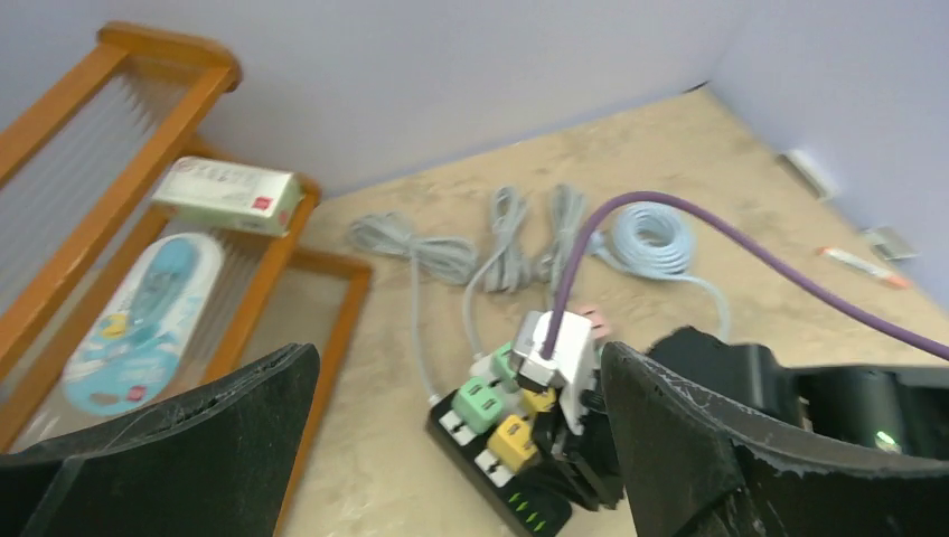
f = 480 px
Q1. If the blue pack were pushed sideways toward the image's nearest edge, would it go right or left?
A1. Left

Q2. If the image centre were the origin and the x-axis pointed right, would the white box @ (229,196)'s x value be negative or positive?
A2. Negative

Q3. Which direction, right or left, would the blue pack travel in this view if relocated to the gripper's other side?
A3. Right

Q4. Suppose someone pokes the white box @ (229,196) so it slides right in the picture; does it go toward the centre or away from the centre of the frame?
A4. Toward the centre

